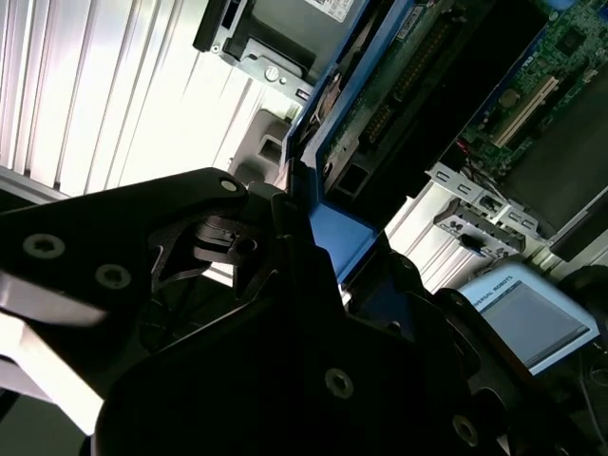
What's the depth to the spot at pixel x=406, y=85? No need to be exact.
around 12 cm
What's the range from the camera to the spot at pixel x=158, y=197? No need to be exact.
around 9 cm
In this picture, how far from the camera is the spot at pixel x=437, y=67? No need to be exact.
around 11 cm
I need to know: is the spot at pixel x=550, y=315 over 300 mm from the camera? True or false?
true
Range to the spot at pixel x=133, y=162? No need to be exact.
around 49 cm
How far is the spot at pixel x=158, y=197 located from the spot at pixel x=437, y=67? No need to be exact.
around 9 cm
